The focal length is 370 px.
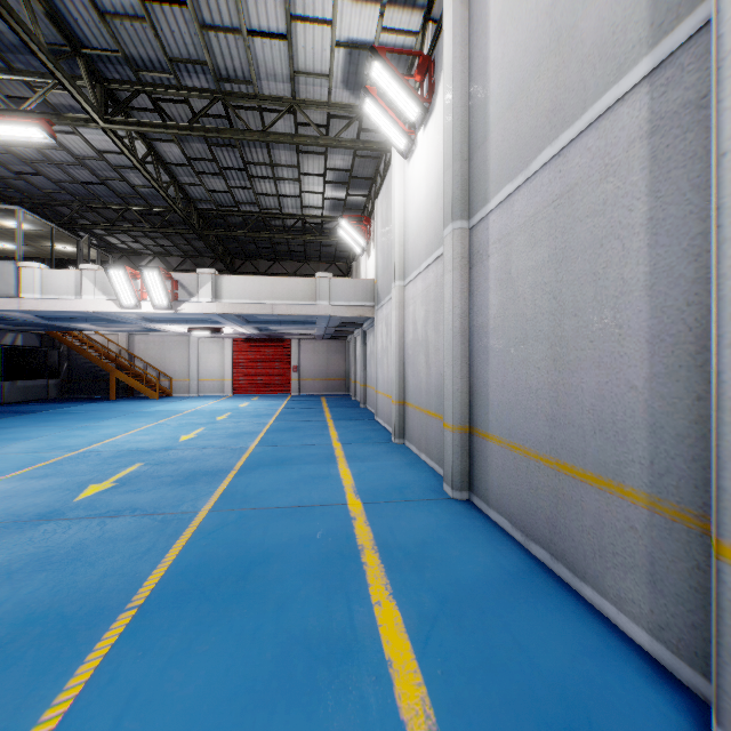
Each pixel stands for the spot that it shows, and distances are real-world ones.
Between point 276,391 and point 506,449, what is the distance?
21772 mm

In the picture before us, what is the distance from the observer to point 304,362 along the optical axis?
24922mm

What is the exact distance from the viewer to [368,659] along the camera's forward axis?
8.09ft

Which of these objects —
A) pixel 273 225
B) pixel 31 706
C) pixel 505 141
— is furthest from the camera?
pixel 273 225

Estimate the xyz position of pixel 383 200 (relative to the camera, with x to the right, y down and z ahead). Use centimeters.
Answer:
(59, -545, 1208)

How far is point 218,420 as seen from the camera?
13.1m

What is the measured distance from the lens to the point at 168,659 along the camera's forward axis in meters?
2.46

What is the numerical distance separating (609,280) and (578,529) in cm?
212

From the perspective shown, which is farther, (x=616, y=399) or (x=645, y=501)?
(x=616, y=399)

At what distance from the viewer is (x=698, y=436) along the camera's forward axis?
2.20 m

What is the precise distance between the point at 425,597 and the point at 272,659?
131 cm

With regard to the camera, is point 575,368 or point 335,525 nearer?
point 575,368

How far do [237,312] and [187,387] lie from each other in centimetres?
1345

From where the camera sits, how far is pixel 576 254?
10.6 ft

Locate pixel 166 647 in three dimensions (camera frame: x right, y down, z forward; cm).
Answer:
(-140, 198, 257)

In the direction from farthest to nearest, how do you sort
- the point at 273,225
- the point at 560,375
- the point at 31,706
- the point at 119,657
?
the point at 273,225
the point at 560,375
the point at 119,657
the point at 31,706

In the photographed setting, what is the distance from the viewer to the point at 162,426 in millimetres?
11859

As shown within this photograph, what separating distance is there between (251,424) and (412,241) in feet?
26.0

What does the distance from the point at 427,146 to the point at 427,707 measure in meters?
8.34

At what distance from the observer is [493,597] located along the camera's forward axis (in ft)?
10.2

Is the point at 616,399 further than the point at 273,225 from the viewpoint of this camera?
No

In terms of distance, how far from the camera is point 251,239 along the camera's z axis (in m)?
20.9

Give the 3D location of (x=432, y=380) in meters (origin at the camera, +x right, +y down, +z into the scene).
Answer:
(1.30, 0.30, 7.10)
